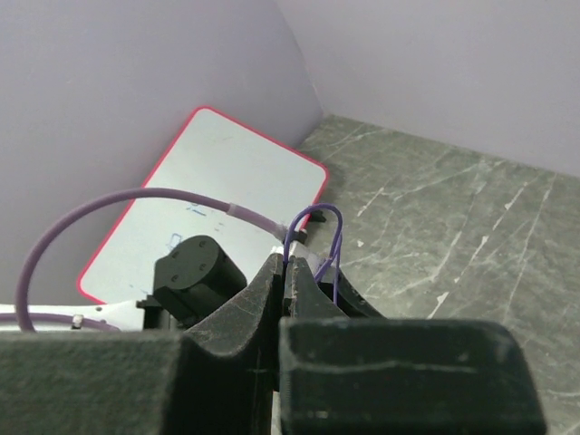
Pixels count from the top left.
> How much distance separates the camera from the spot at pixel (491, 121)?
approximately 65.0 cm
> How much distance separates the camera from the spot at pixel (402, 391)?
approximately 3.0 cm
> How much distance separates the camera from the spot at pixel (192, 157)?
approximately 76.2 cm
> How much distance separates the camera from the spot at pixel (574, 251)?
approximately 53.9 cm
